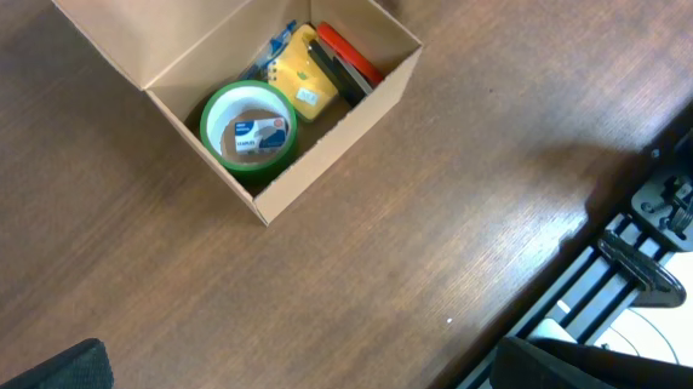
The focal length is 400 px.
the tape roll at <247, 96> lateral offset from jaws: 5.7 cm to the left
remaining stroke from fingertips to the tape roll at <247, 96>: 32.6 cm
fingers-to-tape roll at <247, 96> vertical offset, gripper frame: 1.1 cm up
